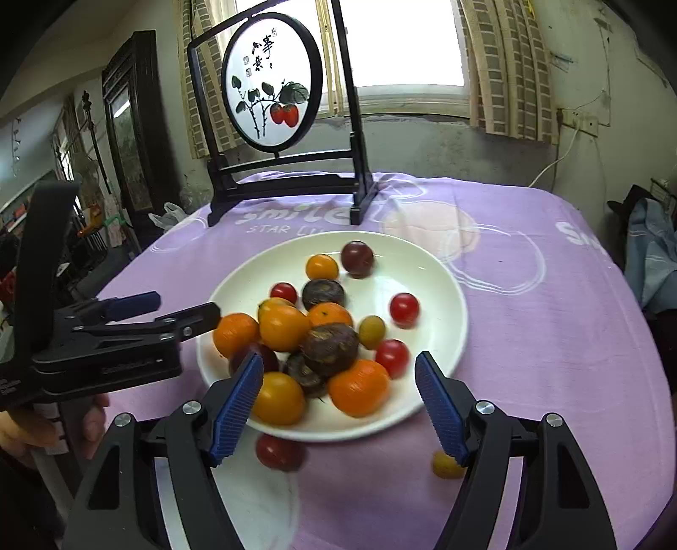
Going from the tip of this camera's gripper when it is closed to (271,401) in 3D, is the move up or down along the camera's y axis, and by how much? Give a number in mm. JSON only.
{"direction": "down", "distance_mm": 36}

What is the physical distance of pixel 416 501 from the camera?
125 millimetres

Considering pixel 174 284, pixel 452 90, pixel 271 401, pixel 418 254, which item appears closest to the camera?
pixel 271 401

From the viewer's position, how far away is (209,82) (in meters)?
0.816

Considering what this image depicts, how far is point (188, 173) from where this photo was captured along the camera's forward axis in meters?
1.328

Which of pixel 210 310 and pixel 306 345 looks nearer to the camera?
pixel 210 310

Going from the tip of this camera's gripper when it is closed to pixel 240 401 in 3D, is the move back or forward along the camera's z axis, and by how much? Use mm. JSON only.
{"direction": "back", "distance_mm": 42}

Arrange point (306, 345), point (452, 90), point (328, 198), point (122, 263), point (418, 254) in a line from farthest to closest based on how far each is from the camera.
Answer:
point (122, 263)
point (452, 90)
point (328, 198)
point (418, 254)
point (306, 345)

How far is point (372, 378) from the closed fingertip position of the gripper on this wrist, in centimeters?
4.7

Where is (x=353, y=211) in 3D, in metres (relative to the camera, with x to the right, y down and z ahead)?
(0.021, -0.126, 0.416)

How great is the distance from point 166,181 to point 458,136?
1.608m

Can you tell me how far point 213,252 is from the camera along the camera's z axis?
407 mm

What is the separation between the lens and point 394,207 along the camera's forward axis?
0.432 m

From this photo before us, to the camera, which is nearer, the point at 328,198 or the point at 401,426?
the point at 401,426

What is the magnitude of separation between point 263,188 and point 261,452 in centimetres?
51.2

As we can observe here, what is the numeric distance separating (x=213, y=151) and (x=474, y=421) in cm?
64.3

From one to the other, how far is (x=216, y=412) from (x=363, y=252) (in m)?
0.237

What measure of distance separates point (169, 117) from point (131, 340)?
67.95 inches

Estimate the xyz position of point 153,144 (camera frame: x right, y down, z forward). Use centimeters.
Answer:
(-110.4, -85.3, 106.7)

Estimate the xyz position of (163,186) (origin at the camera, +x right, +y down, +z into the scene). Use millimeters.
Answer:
(-1091, -627, 1251)

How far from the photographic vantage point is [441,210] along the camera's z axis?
1.278 feet

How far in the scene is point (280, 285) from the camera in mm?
263

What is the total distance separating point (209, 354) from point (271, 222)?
0.297 m

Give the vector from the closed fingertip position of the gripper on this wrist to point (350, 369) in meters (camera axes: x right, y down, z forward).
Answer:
(0.006, 0.019, 0.043)

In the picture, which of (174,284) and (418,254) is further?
(174,284)

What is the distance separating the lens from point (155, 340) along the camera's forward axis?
9.6 centimetres

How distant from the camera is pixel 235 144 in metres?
1.022
